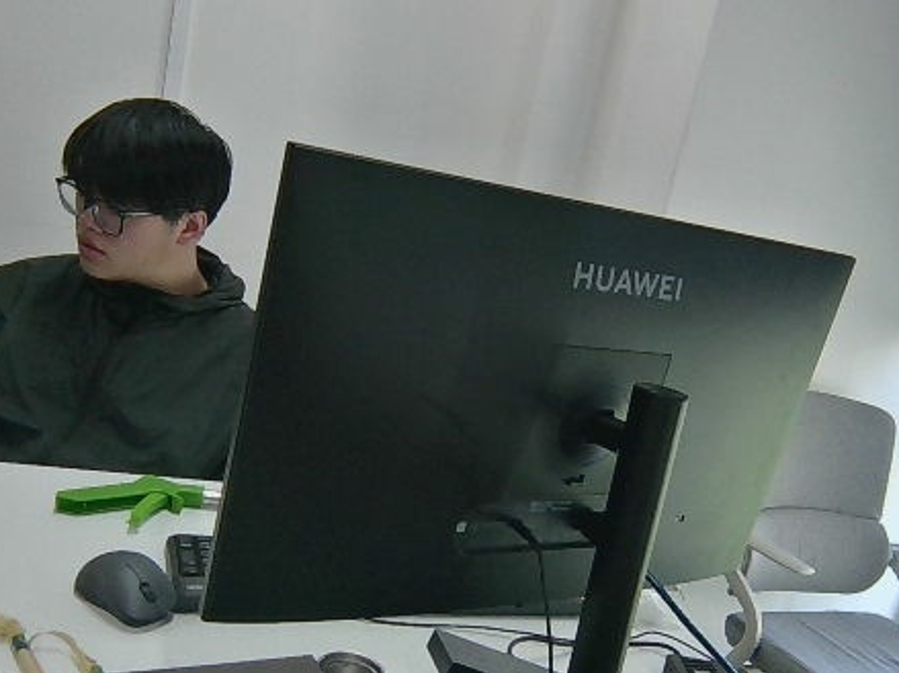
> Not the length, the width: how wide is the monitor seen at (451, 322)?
Around 31.4 cm.
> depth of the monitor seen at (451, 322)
Around 61.8 cm.
